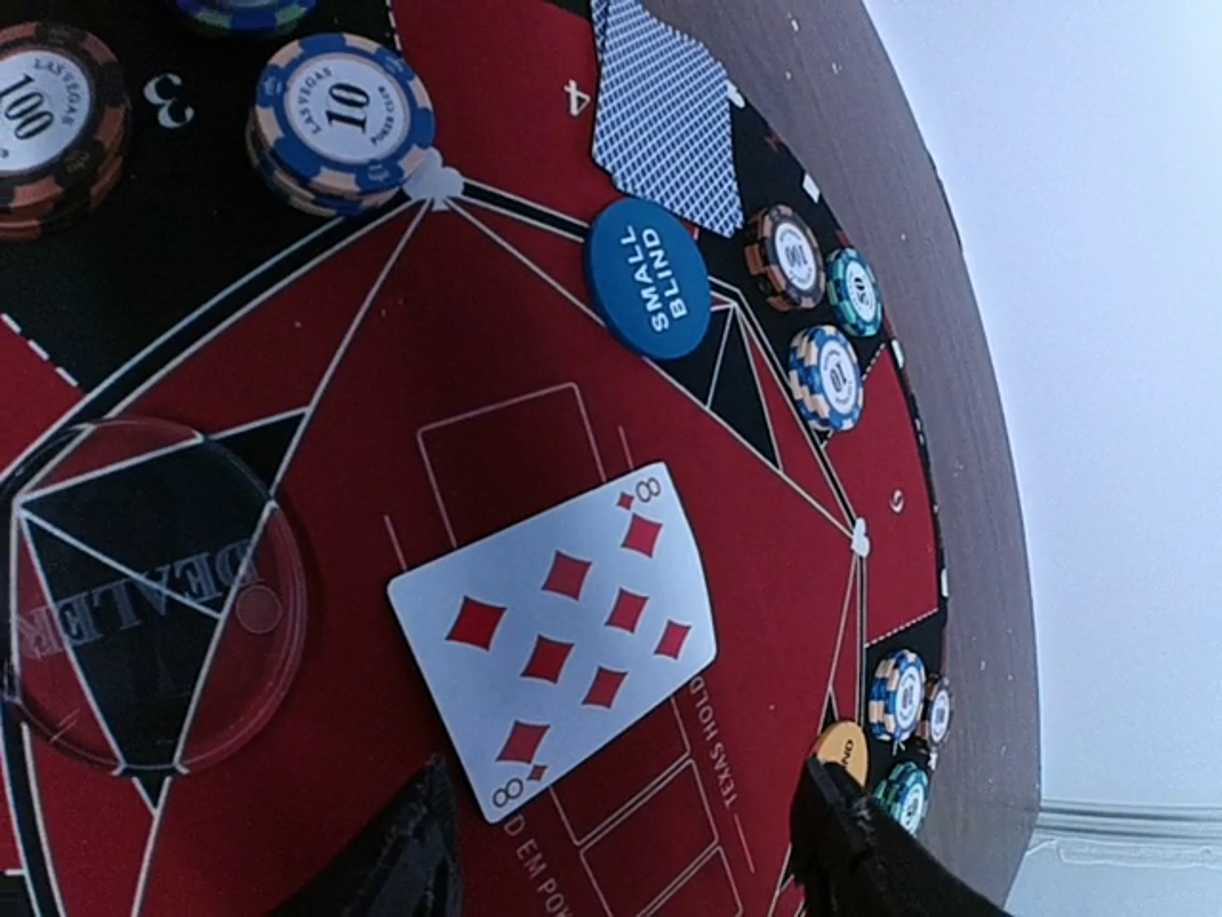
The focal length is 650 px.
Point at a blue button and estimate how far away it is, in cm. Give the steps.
Position in the image: (646, 276)
Edges: (619, 201), (676, 357)
Size in the image = sqrt((676 - 619)**2 + (357 - 201)**2) = 166 px
Physical size ~ 4.8 cm
Depth = focal length * physical size / size in the image = 650 * 4.8 / 166 = 18.8 cm
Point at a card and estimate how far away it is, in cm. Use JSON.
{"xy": [548, 631], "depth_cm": 14.4}
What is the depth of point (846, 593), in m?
0.241
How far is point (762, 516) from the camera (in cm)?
20.8
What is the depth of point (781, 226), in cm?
22.2
